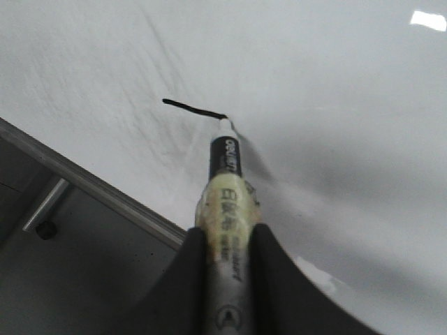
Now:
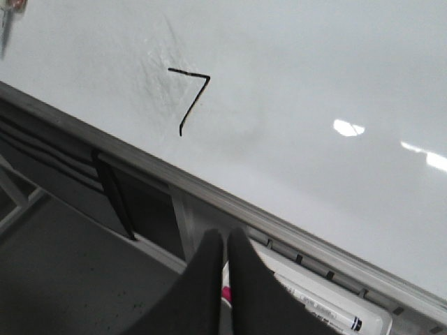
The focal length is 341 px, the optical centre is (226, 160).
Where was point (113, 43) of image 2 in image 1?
[78, 55]
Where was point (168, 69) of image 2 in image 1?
[163, 100]
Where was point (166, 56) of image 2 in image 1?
[156, 79]
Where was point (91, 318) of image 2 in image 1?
[155, 271]
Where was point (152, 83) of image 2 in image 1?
[144, 119]
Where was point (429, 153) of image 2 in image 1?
out of view
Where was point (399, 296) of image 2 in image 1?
out of view
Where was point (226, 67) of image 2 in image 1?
[257, 105]
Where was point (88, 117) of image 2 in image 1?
[74, 156]
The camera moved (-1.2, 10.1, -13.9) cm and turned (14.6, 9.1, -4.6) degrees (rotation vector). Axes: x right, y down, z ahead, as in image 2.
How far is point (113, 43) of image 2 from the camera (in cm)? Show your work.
In image 1: (78, 55)
Lens distortion: small
With the camera's turn undone = (78, 55) rotated by (-14.6, -9.1, 4.6) degrees = (24, 126)
Shift in x = 24 - 113 = -89 px
Pixels from centre = 24 - 226 = -202 px
Depth = (focal length * move right - pixels from centre * move ahead) / shift = (341 * (-1.2) - (-202) * (-13.9)) / (-89) = (-409.2 - 2807.8) / (-89) = -3217 / (-89) = 36.1 cm
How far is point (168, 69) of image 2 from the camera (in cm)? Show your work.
In image 1: (163, 100)
Lens distortion: small
With the camera's turn undone = (163, 100) rotated by (-14.6, -9.1, 4.6) degrees = (108, 180)
Shift in y = 180 - 69 = 111 px
Pixels from centre = 180 - 160 = 20 px
Depth = (focal length * move down - pixels from centre * move ahead) / shift = (341 * 10.1 - 20 * (-13.9)) / 111 = (3444.1 - (-278)) / 111 = 3722.1 / 111 = 33.5 cm
